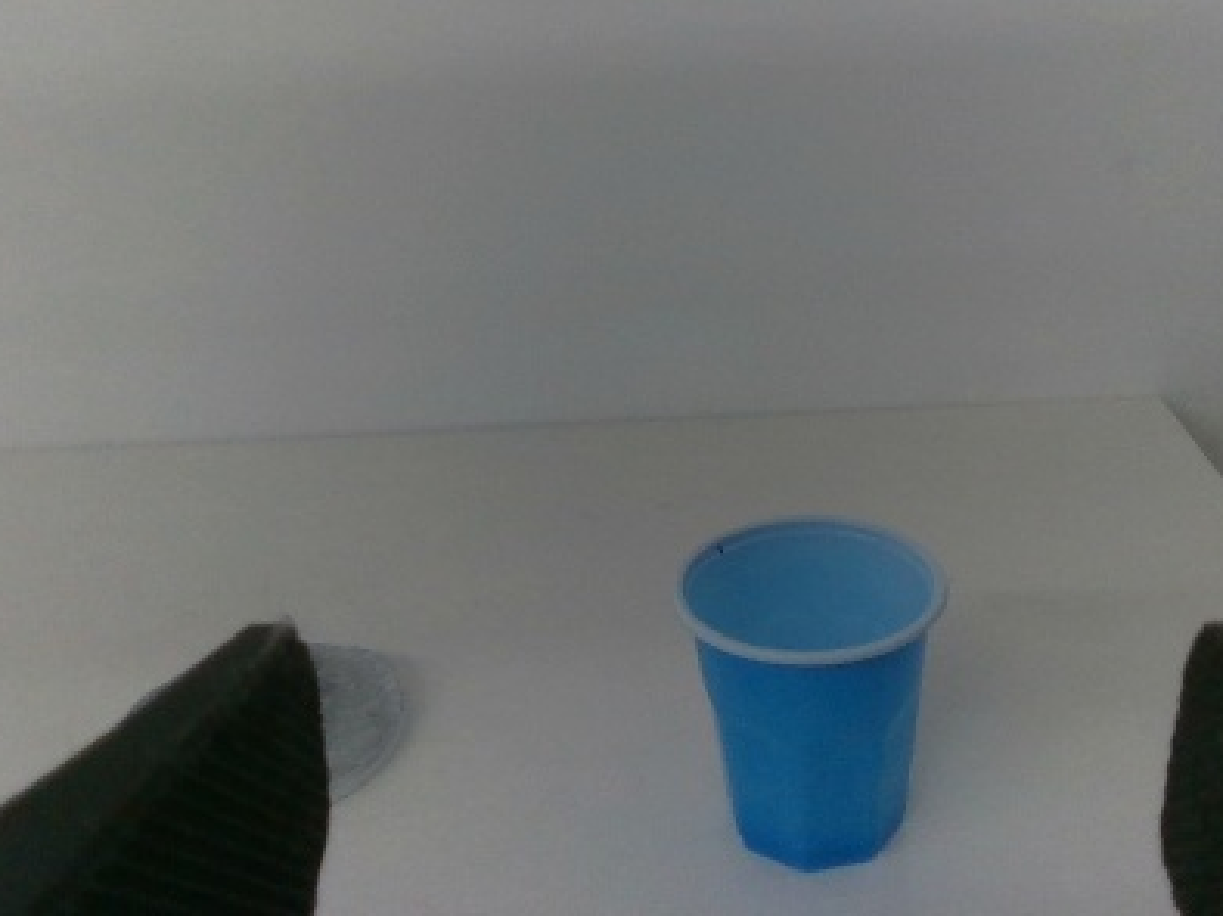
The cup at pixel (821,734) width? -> Approximately 5.7 cm
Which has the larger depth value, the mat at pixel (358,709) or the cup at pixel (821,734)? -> The mat
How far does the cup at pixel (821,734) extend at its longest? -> Approximately 9.2 cm
